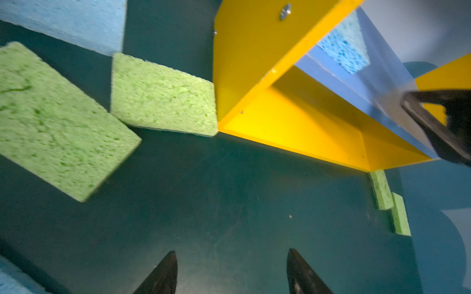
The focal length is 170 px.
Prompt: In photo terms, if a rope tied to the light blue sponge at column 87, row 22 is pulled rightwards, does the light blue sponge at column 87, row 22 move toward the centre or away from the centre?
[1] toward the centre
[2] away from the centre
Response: 1

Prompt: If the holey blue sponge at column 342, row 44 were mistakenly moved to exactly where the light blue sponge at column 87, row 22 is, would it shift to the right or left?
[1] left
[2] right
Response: 1

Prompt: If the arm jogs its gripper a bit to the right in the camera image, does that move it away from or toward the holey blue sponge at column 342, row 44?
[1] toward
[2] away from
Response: 1

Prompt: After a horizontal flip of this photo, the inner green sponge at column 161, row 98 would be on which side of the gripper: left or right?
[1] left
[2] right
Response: 2

